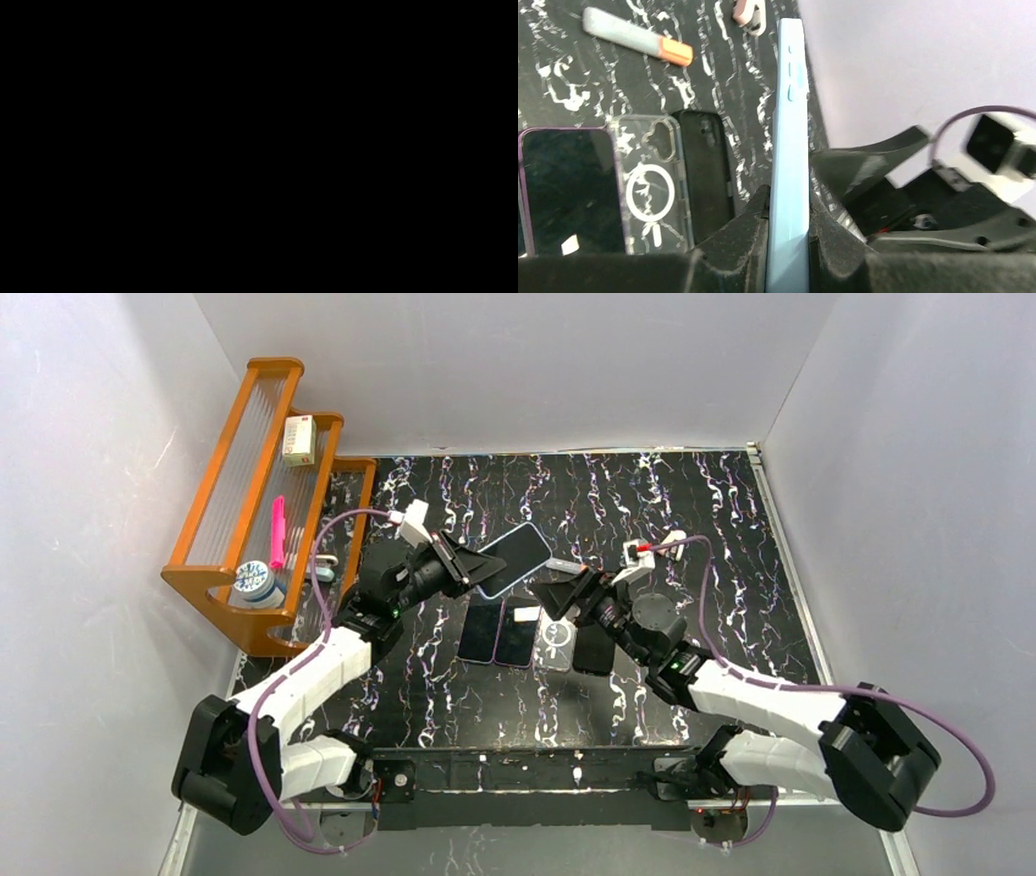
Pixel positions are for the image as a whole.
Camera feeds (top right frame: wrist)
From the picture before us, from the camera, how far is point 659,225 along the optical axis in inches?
13.40

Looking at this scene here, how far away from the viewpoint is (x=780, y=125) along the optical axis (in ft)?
0.384

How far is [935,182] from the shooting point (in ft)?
0.935

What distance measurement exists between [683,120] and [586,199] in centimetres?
13.9

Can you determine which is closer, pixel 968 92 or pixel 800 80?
pixel 800 80

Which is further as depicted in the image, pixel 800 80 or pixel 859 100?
pixel 859 100

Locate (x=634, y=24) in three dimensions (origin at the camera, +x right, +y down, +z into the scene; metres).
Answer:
(-0.144, -0.124, 0.353)

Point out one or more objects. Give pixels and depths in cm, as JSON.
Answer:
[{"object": "grey marker", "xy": [636, 35], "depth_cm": 33.7}]

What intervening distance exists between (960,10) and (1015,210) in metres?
0.521

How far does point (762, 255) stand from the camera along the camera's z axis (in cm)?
8.4

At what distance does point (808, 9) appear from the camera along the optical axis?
2.436 feet

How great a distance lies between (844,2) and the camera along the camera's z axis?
2.314 feet

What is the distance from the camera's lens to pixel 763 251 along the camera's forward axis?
0.087 metres

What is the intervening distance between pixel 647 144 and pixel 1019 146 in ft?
1.068

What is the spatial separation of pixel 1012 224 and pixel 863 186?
11.4 centimetres

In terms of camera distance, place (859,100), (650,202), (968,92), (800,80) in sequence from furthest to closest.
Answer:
(859,100) > (968,92) > (650,202) > (800,80)

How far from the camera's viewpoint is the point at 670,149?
14.37 inches

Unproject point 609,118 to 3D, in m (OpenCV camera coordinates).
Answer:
(-0.150, -0.025, 0.313)
